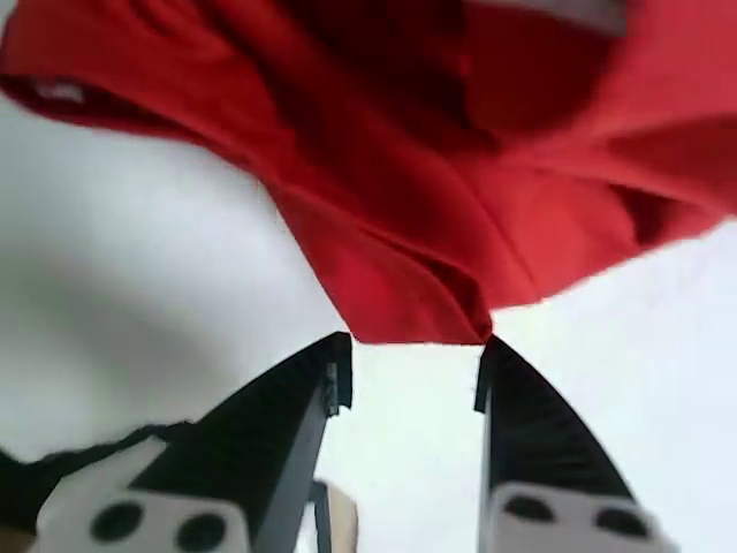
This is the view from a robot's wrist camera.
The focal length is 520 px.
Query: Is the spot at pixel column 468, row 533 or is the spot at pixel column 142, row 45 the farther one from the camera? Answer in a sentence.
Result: The spot at pixel column 468, row 533, it's more distant.
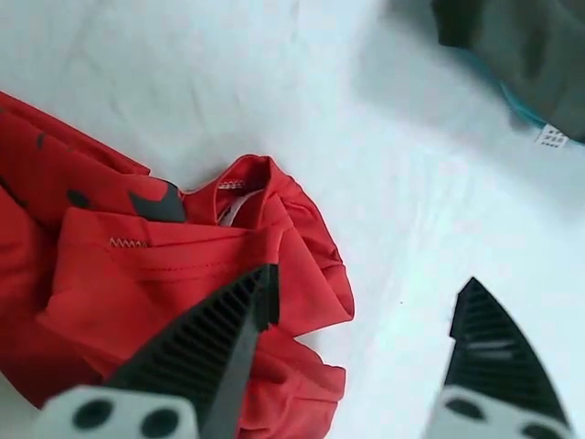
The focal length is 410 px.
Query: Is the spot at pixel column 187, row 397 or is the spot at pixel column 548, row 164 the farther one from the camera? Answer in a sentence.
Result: The spot at pixel column 548, row 164, it's more distant.
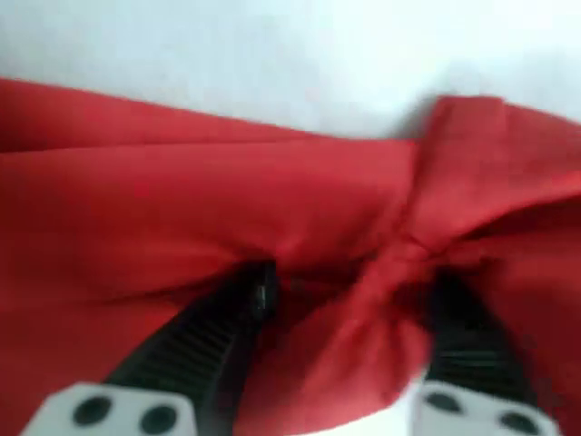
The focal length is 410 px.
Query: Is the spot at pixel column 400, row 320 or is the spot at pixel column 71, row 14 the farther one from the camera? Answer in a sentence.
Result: The spot at pixel column 400, row 320, it's more distant.
